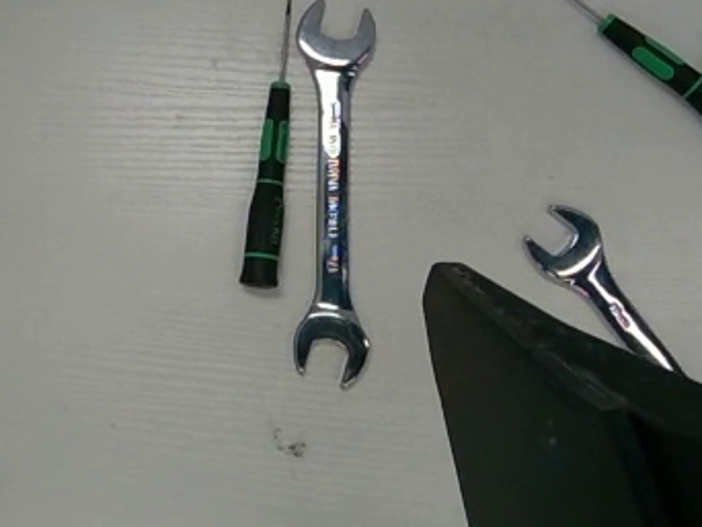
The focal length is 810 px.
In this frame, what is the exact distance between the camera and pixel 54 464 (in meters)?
0.360

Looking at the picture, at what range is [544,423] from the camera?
3.95 inches

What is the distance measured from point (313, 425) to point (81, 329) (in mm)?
116

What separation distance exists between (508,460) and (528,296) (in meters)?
0.267

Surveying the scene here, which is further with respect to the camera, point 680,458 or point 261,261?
point 261,261

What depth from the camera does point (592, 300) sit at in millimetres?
374

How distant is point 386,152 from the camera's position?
14.95 inches

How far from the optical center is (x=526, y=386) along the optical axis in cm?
10.6

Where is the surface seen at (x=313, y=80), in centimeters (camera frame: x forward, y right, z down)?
(38.2, -1.8, -8.8)

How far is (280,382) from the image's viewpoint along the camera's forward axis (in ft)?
1.204

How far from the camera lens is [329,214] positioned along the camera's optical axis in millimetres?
373

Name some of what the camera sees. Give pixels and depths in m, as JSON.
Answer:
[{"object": "wrench", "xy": [333, 195], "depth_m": 0.374}, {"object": "screwdriver", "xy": [265, 185], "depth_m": 0.368}]

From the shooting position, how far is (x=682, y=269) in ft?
1.239

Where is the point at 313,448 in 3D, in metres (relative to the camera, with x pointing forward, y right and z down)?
(0.365, -0.018, 0.081)

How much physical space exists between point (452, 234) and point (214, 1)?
16.3cm

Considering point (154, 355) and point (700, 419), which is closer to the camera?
point (700, 419)

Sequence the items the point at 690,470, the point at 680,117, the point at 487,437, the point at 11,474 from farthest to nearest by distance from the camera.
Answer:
the point at 680,117
the point at 11,474
the point at 487,437
the point at 690,470

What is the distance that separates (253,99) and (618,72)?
17.1cm
